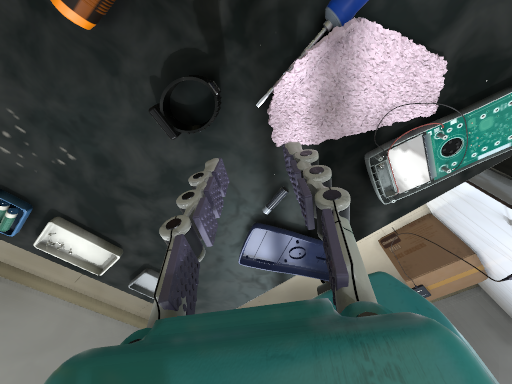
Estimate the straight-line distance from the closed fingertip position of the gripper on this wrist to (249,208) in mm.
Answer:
137

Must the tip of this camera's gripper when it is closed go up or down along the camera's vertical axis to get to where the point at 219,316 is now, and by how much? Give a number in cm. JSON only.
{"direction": "down", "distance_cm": 4.2}

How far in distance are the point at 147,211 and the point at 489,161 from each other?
1.416ft

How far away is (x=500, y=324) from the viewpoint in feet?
4.70

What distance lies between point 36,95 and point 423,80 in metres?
0.37

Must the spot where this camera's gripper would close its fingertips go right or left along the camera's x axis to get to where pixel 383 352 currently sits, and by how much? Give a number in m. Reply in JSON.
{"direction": "right", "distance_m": 0.021}

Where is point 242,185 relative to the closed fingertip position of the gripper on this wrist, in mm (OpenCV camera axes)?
(-16, 4, 112)

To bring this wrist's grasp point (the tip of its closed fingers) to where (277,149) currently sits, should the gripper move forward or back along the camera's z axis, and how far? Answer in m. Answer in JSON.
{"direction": "forward", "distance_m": 0.086}

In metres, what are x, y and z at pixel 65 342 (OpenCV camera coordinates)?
(-1.432, 1.131, 1.553)

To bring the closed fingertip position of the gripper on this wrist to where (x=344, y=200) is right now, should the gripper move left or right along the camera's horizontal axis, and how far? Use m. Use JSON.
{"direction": "right", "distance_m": 0.038}

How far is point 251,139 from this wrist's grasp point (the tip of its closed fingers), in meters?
0.09

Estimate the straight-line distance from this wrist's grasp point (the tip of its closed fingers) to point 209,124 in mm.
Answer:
85

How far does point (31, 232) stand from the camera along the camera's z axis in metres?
0.30

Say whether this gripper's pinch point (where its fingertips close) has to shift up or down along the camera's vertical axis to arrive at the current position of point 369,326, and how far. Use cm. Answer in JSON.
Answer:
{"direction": "down", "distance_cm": 3.7}

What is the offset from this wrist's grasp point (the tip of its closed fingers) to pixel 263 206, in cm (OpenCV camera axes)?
(1.1, 3.2, 13.0)

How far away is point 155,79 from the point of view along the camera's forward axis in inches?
7.70

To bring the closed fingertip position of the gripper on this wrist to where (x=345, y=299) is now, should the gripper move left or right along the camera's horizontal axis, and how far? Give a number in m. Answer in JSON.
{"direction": "right", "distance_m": 0.028}

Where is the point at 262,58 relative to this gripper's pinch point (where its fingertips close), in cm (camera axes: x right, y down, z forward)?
(0.7, -10.8, 3.8)

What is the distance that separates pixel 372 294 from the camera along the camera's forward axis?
62mm

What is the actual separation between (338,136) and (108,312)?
7.965 feet
